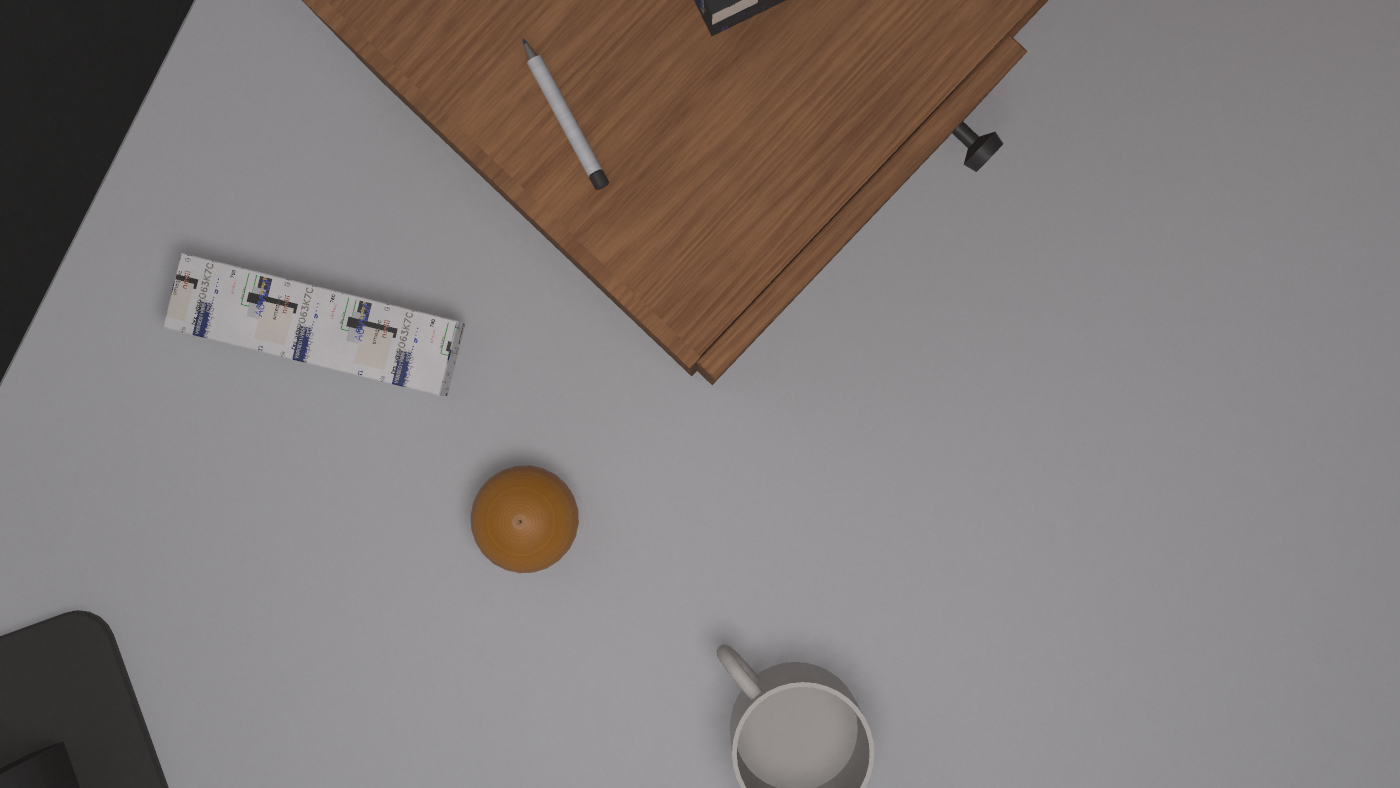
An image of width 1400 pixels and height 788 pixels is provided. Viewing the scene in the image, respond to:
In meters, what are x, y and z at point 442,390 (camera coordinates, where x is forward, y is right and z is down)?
(1.253, -0.174, -0.002)

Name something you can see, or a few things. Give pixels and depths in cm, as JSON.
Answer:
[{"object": "mug", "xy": [796, 727], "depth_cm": 127.9}]

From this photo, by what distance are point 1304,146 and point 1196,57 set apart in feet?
0.318

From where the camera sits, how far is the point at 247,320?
1246 mm

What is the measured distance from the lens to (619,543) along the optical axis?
1.284m

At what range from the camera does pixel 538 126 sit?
101.4cm

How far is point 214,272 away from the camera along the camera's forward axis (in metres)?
1.246

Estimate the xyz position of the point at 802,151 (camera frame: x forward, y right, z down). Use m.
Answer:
(1.014, 0.056, -0.132)

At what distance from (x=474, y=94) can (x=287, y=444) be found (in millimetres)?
372

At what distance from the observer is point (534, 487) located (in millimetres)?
1225

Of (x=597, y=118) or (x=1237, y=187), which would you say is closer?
(x=597, y=118)

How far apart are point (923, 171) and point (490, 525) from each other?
0.384 metres

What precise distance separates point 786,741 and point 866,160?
1.488 ft

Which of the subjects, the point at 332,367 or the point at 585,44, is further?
the point at 332,367

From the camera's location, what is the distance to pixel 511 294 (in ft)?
4.217

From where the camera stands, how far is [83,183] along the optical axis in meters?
2.123

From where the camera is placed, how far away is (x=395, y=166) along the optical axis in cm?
128.6

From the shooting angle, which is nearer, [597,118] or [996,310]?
[597,118]
